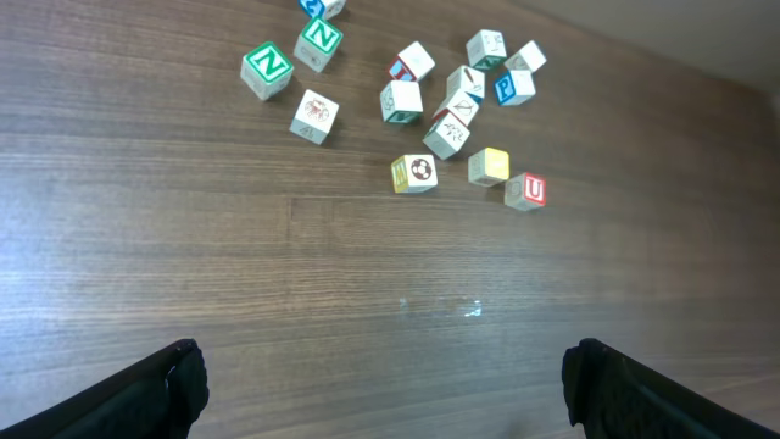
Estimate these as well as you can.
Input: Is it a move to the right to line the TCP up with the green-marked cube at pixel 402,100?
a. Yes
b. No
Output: a. Yes
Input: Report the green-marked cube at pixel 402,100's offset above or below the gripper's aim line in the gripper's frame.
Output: Up 1.0 cm.
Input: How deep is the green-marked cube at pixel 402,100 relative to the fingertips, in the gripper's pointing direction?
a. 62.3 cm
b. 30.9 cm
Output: b. 30.9 cm
